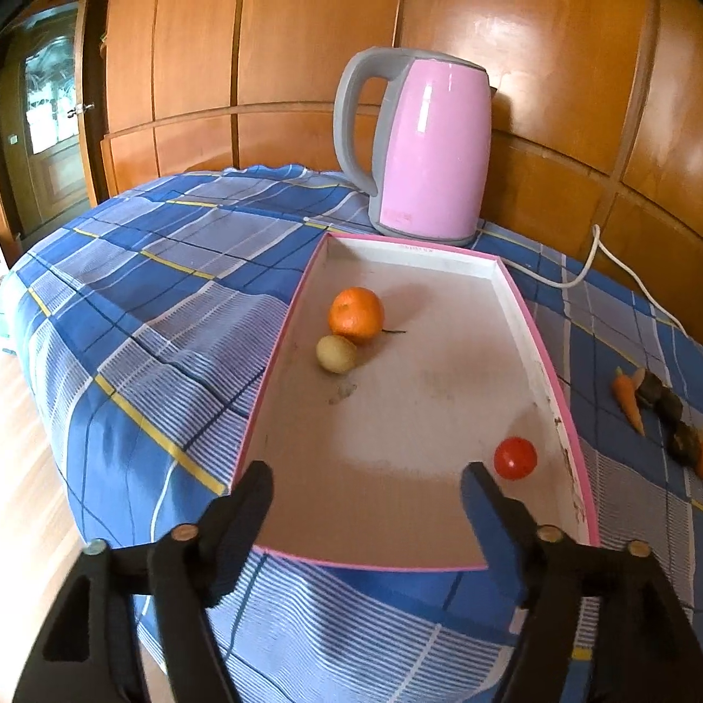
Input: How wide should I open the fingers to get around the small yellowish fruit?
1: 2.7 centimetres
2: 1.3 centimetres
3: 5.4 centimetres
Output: 1
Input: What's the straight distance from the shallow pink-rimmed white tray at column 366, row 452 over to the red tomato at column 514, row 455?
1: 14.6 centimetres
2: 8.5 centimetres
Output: 2
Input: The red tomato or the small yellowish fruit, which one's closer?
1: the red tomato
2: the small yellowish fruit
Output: 1
